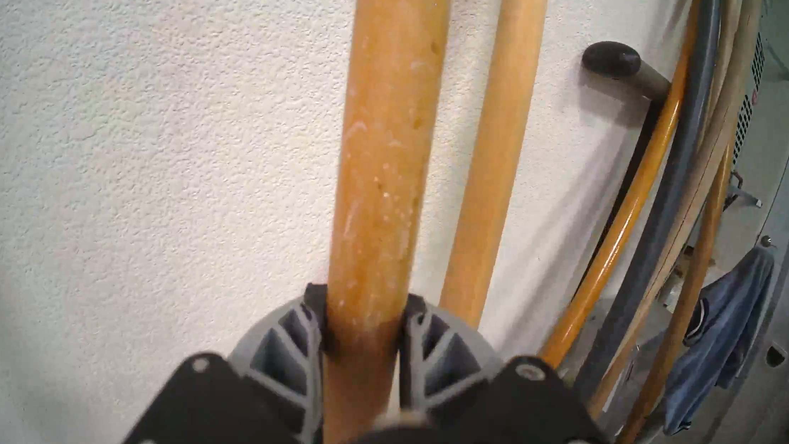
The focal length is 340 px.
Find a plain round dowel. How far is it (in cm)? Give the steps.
Position in the image: (522, 16)
Endpoints: (487, 86), (531, 94)
Apparent size = sqrt((531 - 487)^2 + (94 - 86)^2) = 45 px
Real size: about 2.8 cm
Depth = focal length * real size / apparent size = 340 * 2.8 / 45 = 21.2 cm
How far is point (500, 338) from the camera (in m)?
0.529
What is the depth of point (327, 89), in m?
0.234
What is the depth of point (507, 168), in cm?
21.6
